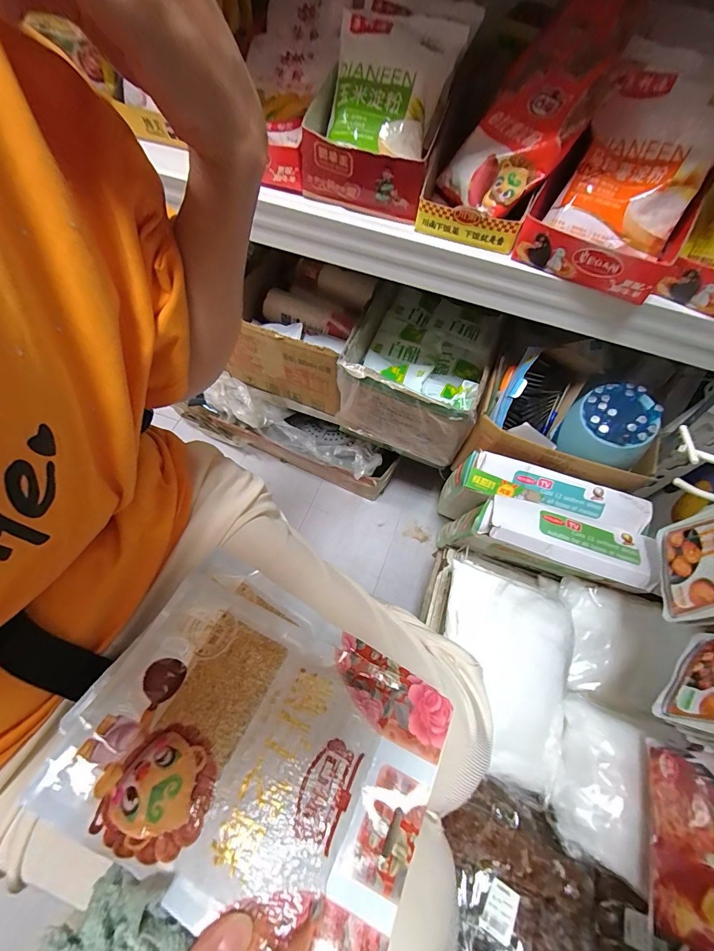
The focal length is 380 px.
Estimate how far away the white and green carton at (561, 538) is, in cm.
56.7
